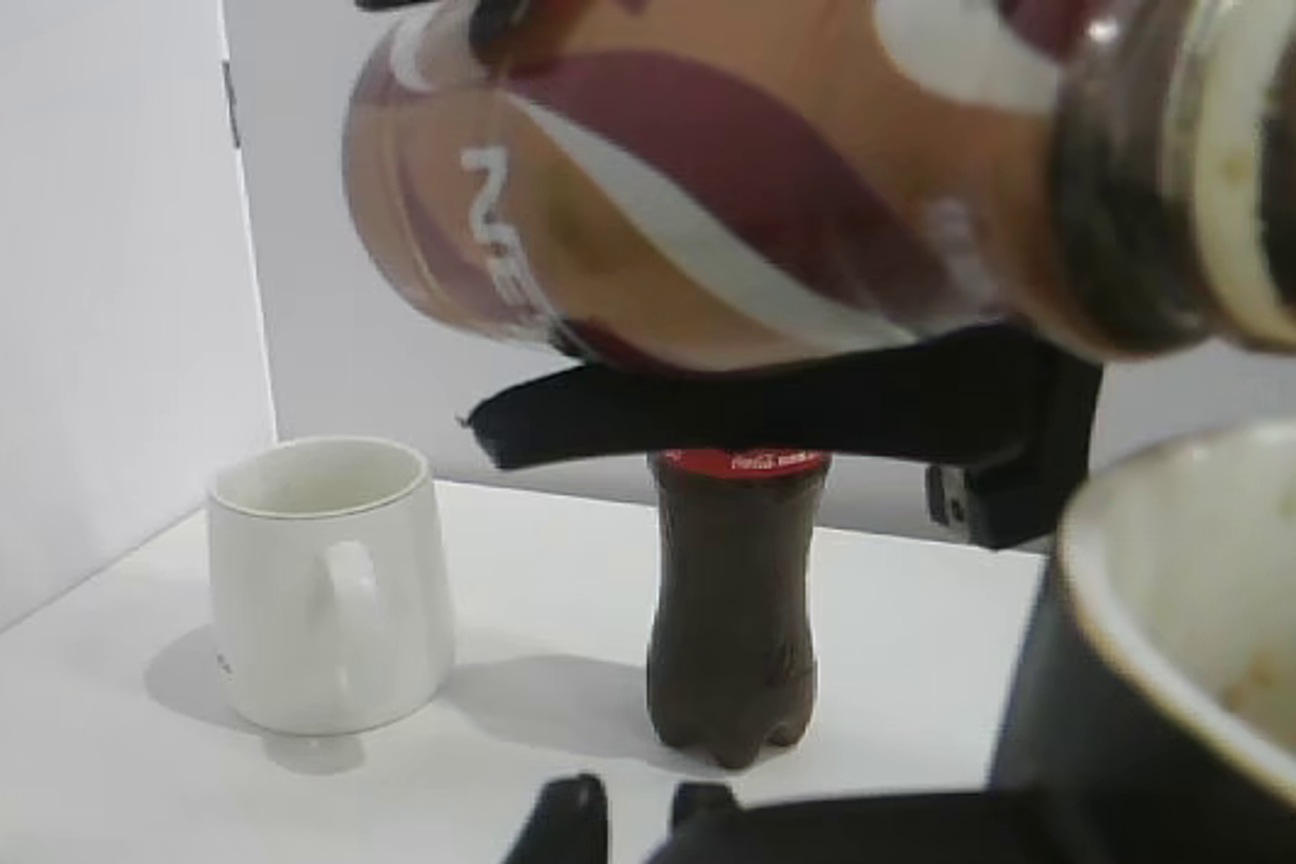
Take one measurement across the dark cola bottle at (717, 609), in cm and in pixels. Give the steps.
Real size ≈ 5.4 cm
Edge pixels: (658, 608), (810, 612)
Size in the image = √((810 - 658)² + (612 - 608)²) = 152 px
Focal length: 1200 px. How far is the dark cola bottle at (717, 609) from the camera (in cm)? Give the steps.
Depth = focal length × real size / size in the image = 1200 × 5.4 / 152 = 42.6 cm
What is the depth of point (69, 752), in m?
0.44
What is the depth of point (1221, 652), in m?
0.11
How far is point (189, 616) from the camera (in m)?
0.54
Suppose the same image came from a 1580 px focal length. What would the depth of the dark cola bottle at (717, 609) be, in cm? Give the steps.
Depth = focal length × real size / size in the image = 1580 × 5.4 / 152 = 56.1 cm
